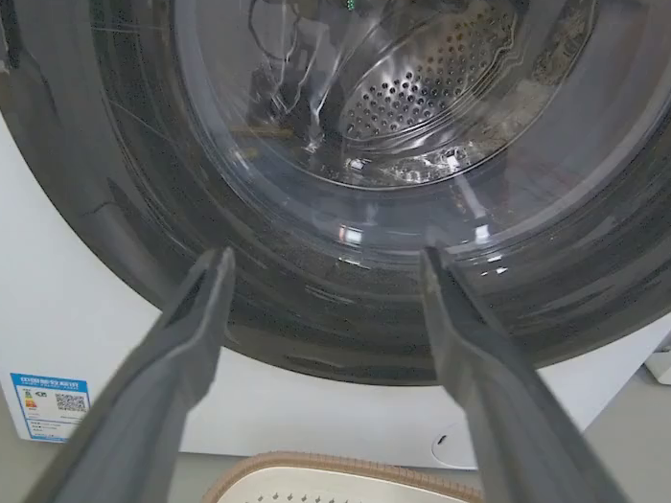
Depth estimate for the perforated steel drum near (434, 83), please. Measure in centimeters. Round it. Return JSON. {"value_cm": 34}
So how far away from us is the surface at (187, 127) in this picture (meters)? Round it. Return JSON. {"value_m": 0.29}
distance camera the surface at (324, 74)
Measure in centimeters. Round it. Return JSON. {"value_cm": 32}
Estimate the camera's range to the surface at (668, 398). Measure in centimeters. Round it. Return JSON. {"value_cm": 77}
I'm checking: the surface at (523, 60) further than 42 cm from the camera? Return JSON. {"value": false}
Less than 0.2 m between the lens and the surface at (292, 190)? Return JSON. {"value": false}
